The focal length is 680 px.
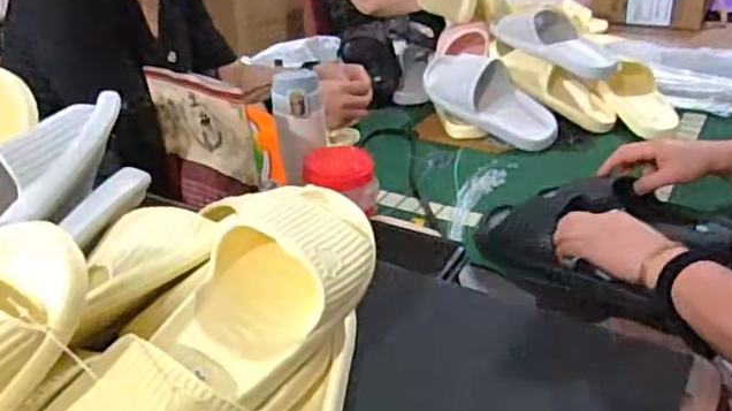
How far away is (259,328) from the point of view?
0.48 metres

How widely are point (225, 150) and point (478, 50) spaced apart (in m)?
0.66

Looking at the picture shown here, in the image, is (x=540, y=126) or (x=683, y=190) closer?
(x=683, y=190)

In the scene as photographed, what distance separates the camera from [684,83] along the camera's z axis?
1376mm

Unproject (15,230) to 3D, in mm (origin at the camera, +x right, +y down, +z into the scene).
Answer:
(-206, 15, 401)

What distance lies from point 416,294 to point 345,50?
104.0 cm

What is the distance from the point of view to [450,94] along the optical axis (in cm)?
124.0

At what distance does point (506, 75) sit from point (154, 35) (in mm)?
647

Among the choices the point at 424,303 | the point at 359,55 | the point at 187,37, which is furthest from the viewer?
the point at 359,55

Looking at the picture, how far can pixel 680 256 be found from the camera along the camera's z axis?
2.283 ft

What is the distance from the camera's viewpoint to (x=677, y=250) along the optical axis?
0.70m

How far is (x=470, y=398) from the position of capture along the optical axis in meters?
0.52

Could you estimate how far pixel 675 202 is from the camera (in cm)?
102.1

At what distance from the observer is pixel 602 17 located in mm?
2008

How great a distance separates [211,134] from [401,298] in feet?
1.14

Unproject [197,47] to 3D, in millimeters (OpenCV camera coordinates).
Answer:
(-337, -315, 1366)

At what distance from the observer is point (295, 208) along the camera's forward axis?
1.736 ft

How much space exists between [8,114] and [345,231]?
316mm

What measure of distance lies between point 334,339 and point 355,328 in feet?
0.17

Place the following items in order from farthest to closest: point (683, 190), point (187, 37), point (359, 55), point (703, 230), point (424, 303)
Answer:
1. point (359, 55)
2. point (187, 37)
3. point (683, 190)
4. point (703, 230)
5. point (424, 303)

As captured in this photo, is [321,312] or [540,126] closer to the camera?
[321,312]

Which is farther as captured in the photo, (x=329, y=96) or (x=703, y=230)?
(x=329, y=96)

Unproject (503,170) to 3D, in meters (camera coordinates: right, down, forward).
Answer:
(0.220, -0.055, 1.096)
